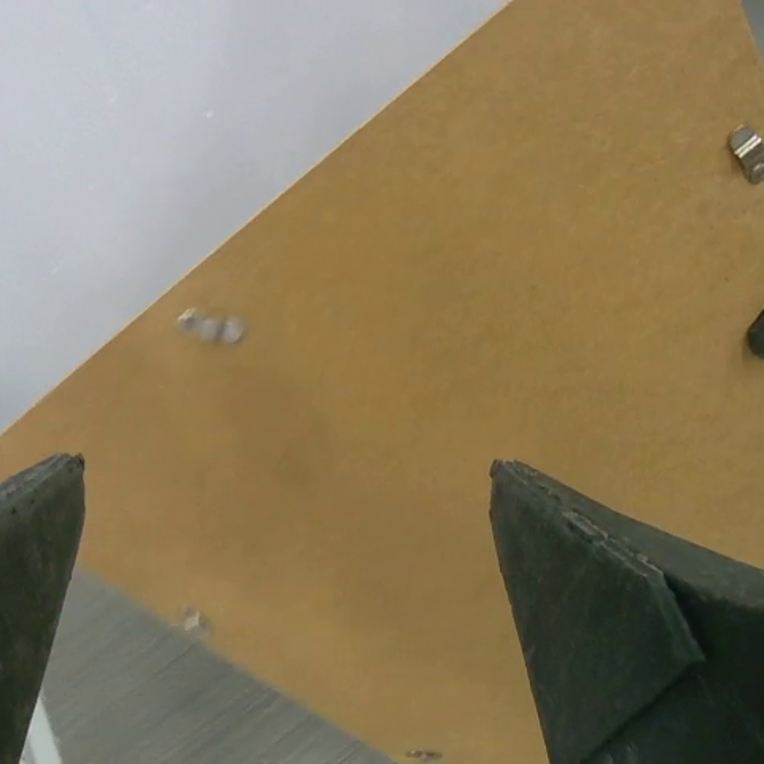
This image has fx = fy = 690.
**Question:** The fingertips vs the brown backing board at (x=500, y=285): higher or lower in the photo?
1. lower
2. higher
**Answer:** 1.

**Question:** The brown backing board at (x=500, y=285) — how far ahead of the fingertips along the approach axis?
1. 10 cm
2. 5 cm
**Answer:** 1.

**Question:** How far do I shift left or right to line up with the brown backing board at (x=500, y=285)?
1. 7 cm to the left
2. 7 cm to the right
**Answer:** 2.

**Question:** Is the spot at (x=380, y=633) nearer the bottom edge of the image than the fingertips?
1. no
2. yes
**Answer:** 2.

